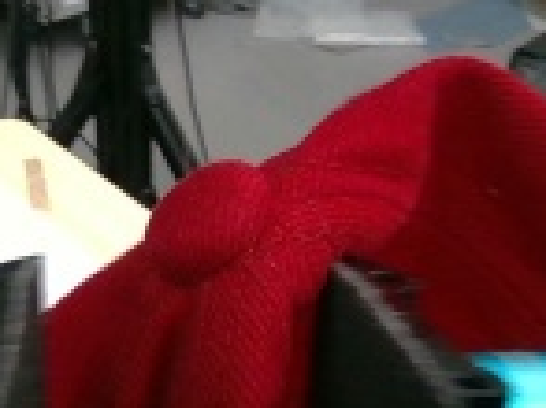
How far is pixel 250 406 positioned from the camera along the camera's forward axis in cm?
9.0

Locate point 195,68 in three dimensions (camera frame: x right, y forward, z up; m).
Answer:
(-0.210, 2.179, 0.354)

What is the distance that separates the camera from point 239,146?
188.4 cm

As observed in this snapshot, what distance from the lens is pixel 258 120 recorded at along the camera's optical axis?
1.978 m

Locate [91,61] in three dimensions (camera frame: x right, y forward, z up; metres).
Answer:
(-0.306, 1.362, 0.242)

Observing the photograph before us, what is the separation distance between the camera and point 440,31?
7.932 ft

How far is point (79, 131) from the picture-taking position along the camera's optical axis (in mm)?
1440

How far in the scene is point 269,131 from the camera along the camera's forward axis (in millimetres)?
1940

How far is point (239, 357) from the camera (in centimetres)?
9.1

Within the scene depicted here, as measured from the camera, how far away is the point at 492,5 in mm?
2574

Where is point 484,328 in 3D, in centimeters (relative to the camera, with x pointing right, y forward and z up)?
(3.1, 13.1, -1.9)

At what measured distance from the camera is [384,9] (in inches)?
99.53
